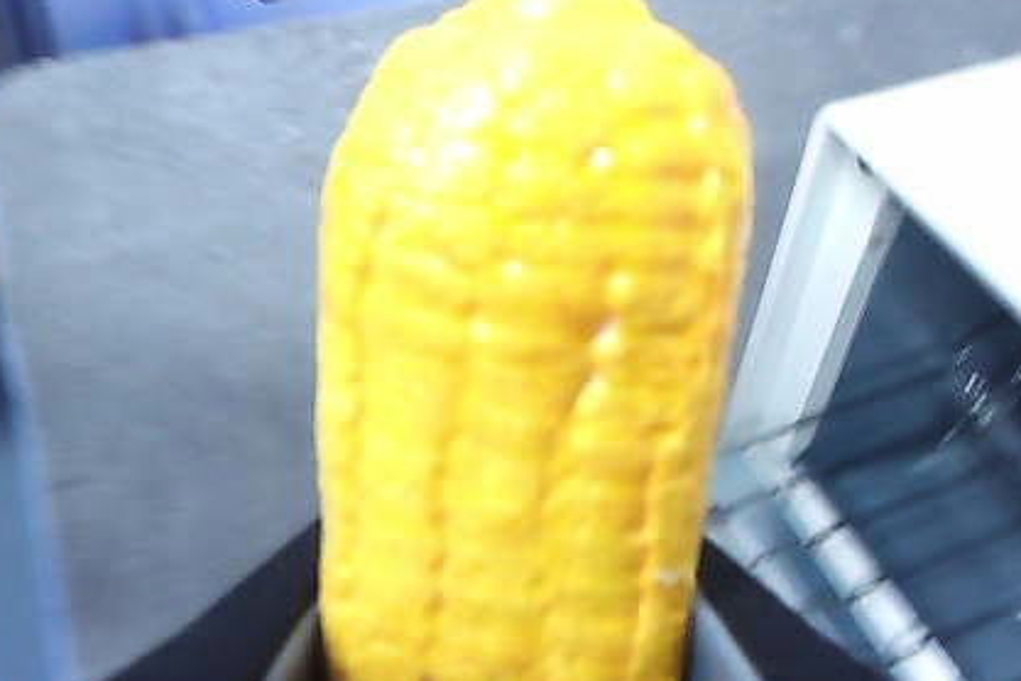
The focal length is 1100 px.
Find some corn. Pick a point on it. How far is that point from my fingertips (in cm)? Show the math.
Where the fingertips would meet: pixel (500, 532), depth ≈ 13.4 cm
Corn: pixel (534, 226), depth ≈ 8.4 cm
Forward = object depth − fingertip depth = 8.4 − 13.4 = -5.0 cm
Right of the fingertips ≈ 0.3 cm
Down from the fingertips ≈ -3.3 cm
Distance = √(forward² + right² + down²) = √((-5.0)² + 0.3² + (-3.3)²) = 6.0 cm
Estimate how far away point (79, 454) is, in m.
0.487
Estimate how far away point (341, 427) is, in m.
0.094
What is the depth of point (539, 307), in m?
0.085
